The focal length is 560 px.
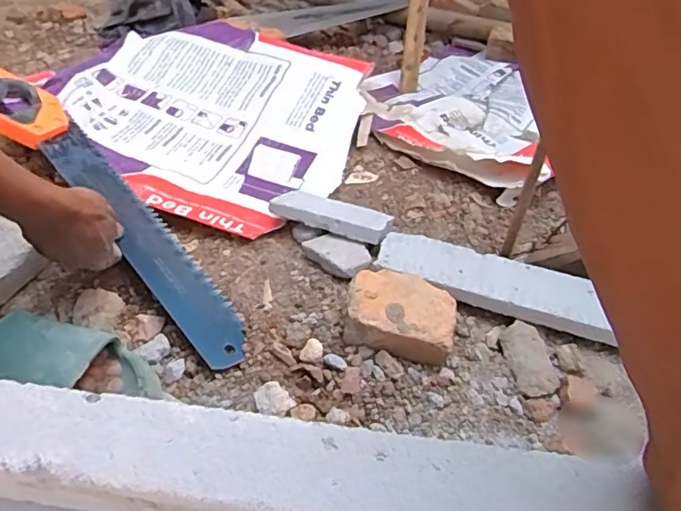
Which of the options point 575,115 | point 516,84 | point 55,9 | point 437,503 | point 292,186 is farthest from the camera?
point 55,9

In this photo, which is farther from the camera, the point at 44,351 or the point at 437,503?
the point at 44,351

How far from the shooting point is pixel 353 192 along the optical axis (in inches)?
30.43

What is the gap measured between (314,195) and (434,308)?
0.846 feet

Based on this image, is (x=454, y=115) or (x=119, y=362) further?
(x=454, y=115)

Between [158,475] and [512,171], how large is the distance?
1.928 feet

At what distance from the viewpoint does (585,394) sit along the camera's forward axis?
0.526m

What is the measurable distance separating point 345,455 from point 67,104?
702mm

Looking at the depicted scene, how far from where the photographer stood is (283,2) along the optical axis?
133.6cm

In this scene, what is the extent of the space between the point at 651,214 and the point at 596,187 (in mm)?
21

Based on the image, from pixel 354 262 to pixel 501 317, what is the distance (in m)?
0.172

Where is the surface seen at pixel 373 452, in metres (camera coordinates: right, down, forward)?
(0.019, 0.111, 0.314)

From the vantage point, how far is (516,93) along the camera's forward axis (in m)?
0.992

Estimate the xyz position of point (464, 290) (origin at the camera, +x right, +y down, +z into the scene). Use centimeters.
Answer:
(13.2, 3.7, 58.8)

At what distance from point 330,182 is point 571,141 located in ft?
1.928

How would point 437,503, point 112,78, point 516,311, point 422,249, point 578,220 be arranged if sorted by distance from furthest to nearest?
point 112,78
point 422,249
point 516,311
point 437,503
point 578,220

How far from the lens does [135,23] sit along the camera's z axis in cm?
106.2

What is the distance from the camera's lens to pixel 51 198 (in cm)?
46.0

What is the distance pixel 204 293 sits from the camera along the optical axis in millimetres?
612

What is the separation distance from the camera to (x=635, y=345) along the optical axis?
234 mm

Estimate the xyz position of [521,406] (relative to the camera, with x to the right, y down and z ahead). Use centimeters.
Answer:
(17.3, 14.4, 52.6)

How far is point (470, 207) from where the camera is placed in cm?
75.5

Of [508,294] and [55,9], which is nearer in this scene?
[508,294]
